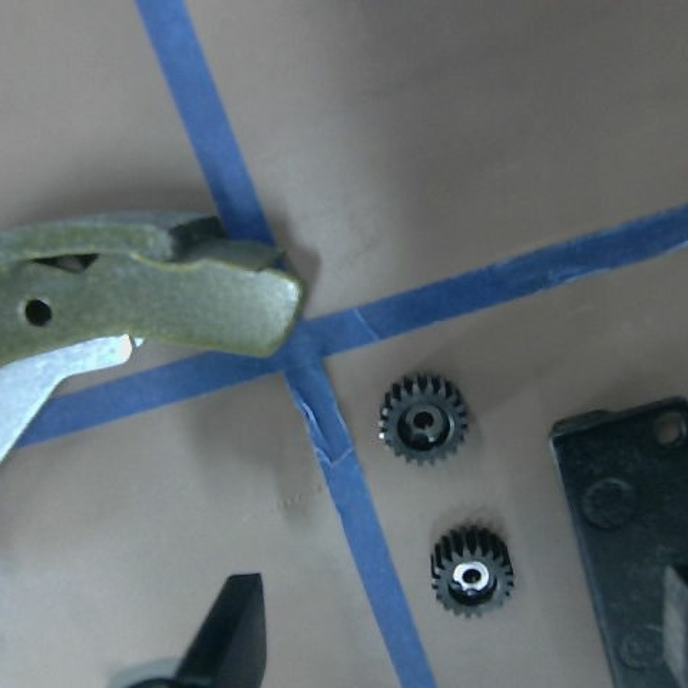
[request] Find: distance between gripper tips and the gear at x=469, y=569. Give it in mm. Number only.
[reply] 17
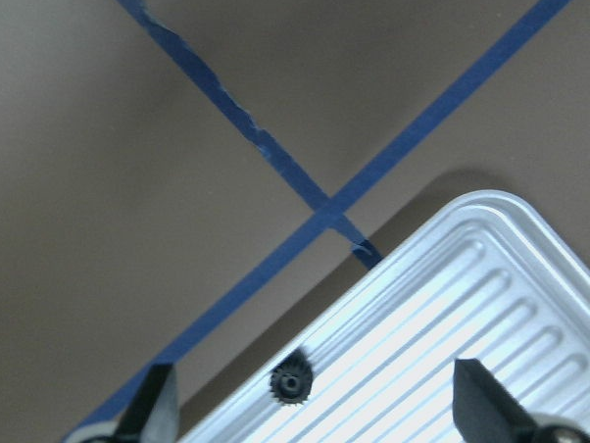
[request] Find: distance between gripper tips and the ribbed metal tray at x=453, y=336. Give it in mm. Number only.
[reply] 100
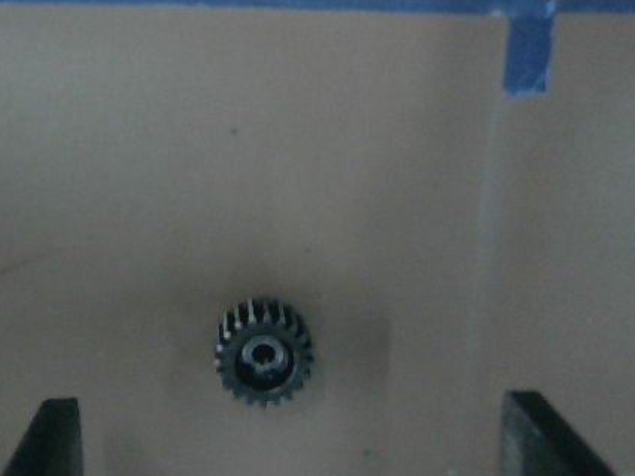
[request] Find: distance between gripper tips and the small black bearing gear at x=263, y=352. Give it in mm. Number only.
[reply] 15
